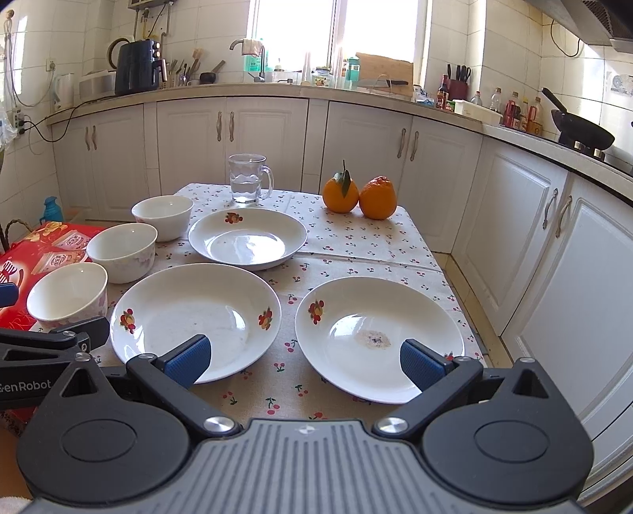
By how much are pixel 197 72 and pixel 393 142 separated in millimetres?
1280

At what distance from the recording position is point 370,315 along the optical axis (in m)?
0.345

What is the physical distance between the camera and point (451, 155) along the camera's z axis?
3.958ft

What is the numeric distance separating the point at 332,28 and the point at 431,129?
97.0 cm

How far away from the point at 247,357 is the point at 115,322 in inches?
5.61

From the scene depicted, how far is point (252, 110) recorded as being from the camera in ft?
3.847

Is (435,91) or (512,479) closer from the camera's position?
(512,479)

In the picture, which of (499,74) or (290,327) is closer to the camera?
(290,327)

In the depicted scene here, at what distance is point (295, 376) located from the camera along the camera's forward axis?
269mm

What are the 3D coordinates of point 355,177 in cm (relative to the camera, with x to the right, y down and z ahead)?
(23.0, -43.9, 132.1)

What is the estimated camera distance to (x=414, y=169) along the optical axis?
1.269 meters

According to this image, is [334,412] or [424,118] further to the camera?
[424,118]

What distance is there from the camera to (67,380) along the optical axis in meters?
0.059

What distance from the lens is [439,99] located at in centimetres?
138.7

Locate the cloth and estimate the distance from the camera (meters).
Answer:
(356, 241), 0.521 meters

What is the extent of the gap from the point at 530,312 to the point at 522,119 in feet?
3.760

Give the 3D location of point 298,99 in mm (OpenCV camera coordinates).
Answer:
(-32, -755, 1138)

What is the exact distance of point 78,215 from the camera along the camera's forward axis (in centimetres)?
139.0
